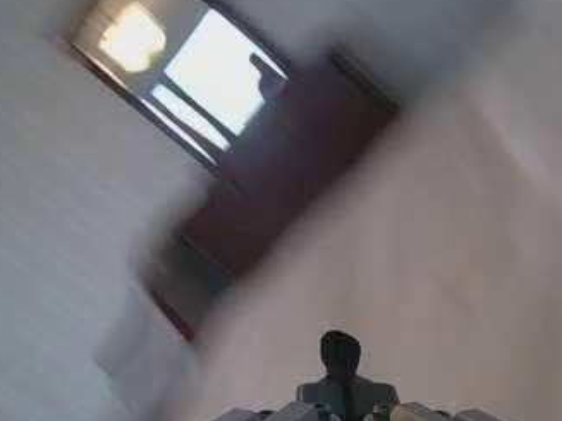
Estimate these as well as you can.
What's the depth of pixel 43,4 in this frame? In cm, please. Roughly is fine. 338 centimetres
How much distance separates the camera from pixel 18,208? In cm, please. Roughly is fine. 373 centimetres
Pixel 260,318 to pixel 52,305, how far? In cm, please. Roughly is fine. 285 centimetres
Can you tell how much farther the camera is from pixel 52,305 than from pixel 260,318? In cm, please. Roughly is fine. 254 centimetres
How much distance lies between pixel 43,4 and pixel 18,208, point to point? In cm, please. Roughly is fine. 109 centimetres
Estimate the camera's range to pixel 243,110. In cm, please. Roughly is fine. 343 centimetres
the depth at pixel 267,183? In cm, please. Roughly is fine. 308 centimetres
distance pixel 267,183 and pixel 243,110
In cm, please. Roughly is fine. 53 centimetres
